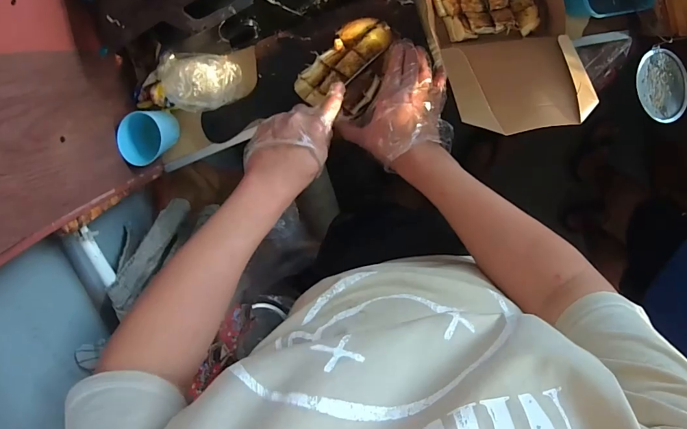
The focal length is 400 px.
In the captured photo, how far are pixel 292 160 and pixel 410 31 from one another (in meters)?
0.256

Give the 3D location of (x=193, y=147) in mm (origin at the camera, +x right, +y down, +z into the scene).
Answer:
(-235, -103, 588)

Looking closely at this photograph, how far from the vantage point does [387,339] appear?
268 millimetres

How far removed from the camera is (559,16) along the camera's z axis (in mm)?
442

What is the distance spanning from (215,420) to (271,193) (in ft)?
0.821

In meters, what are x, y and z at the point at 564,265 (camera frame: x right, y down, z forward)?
(0.204, 0.048, 0.328)

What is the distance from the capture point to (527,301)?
13.55 inches

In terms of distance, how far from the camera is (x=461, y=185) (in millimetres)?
419

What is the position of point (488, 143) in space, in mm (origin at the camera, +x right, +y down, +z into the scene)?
(452, -226, 1189)

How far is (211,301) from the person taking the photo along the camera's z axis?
0.372m

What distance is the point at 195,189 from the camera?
787 millimetres

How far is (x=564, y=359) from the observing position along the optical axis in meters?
0.200

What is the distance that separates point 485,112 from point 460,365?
28.8cm

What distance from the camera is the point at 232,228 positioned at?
0.391m

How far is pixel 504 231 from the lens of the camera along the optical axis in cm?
37.1
